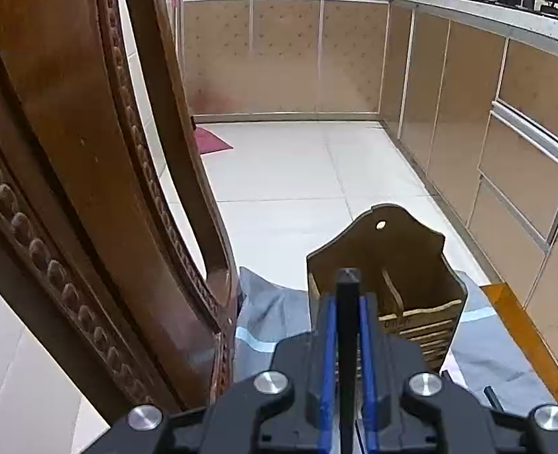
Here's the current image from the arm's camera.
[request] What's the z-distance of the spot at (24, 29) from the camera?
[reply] approximately 0.5 feet
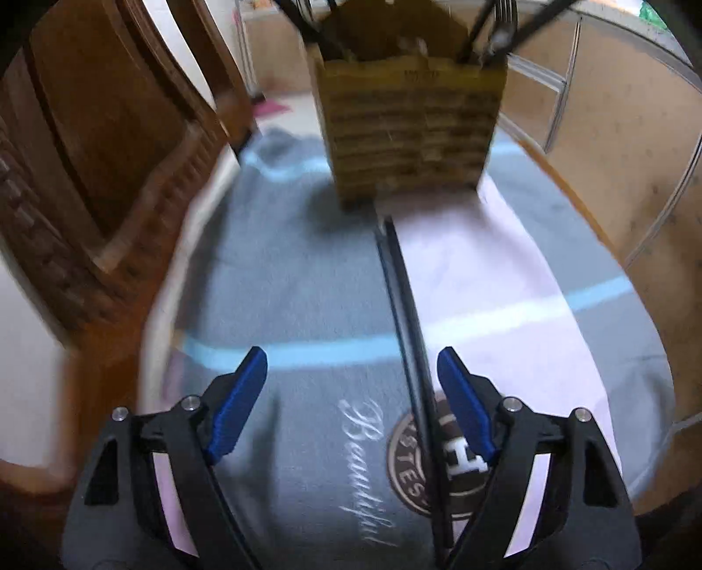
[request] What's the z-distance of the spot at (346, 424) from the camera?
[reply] approximately 0.4 feet
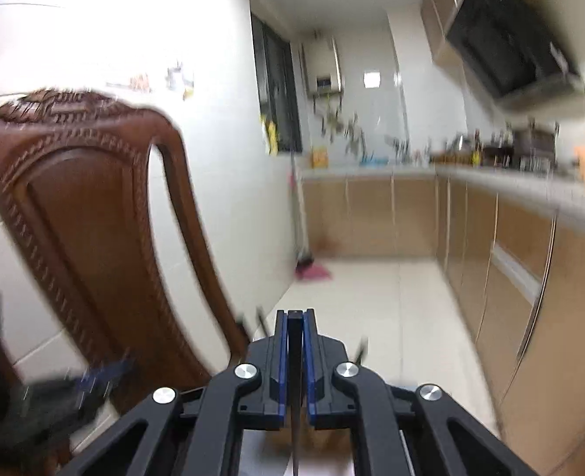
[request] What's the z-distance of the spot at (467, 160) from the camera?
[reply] approximately 5.3 feet
